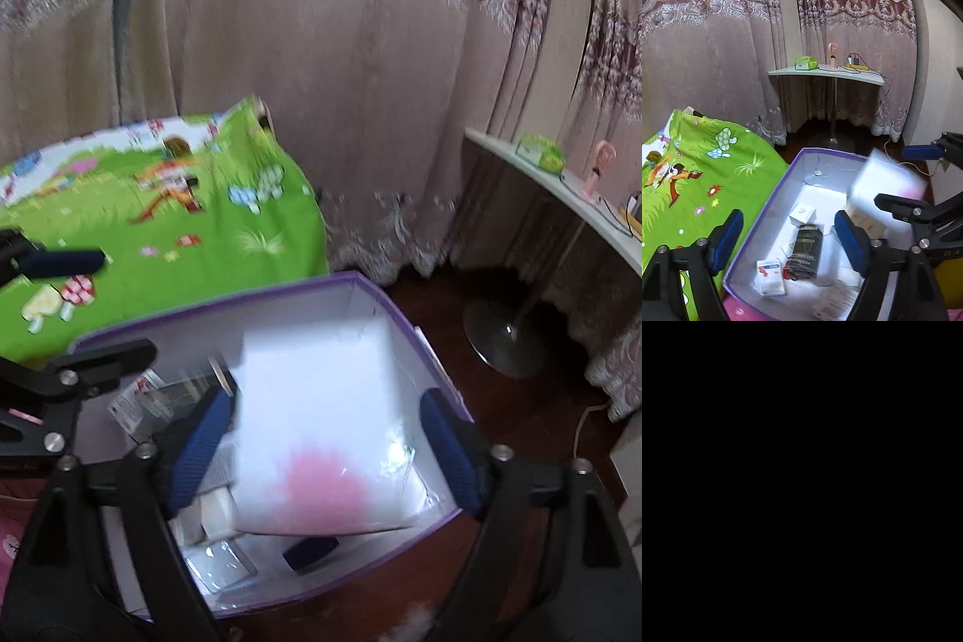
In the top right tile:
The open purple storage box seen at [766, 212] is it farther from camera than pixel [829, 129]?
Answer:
no
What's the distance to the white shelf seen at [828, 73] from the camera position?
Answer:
About 71.3 cm from the camera.
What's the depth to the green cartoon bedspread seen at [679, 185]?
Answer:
It's roughly 26.8 cm from the lens.
